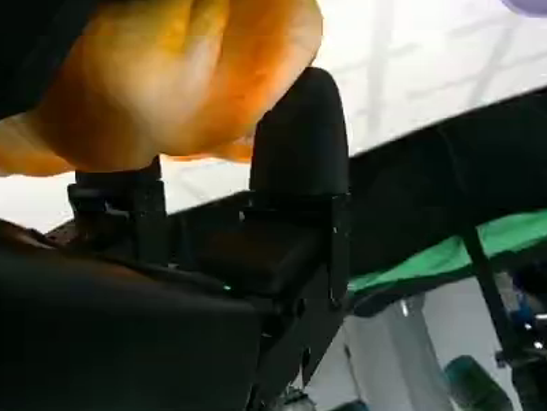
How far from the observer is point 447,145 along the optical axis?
2.495ft

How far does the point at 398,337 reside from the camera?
5.335 feet

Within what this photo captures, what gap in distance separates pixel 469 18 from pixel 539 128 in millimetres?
582

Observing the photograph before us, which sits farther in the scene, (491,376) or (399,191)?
(491,376)

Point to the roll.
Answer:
(156, 65)

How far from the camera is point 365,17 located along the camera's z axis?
10.70 inches

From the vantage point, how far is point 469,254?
2.532 ft

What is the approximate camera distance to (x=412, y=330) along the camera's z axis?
1585 mm

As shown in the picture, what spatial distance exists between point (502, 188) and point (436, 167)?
107 mm

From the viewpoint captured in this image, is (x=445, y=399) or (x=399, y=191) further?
(x=445, y=399)

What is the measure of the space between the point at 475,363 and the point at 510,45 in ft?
3.64

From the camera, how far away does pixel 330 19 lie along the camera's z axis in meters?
0.27

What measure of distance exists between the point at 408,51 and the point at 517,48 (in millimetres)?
99

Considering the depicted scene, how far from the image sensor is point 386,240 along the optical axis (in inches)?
30.44

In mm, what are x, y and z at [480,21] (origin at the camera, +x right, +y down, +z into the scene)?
(122, -108, 309)

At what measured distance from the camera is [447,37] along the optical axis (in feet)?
1.05

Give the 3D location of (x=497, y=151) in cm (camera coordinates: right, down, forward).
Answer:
(33.4, -8.2, 79.9)
